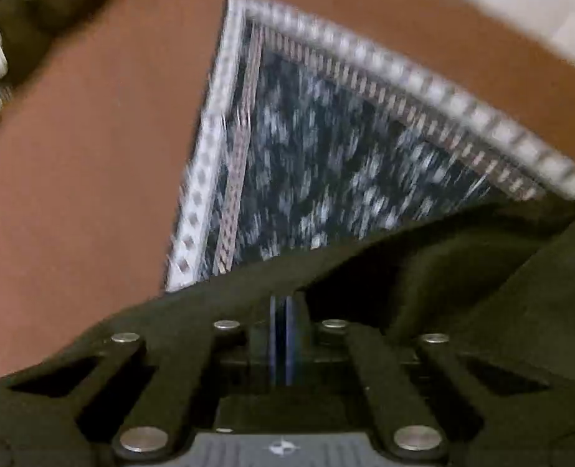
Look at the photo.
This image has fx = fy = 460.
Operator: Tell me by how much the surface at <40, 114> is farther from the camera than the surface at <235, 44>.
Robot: ~0.115 meters
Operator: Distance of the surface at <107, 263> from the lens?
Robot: ~0.379 meters
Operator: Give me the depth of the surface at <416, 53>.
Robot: ~0.370 meters
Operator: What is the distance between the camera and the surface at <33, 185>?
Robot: ~0.493 meters
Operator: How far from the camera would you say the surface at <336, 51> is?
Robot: ~0.402 meters
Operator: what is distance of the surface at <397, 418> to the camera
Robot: ~0.063 meters
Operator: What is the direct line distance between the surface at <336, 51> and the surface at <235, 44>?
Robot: ~0.128 meters
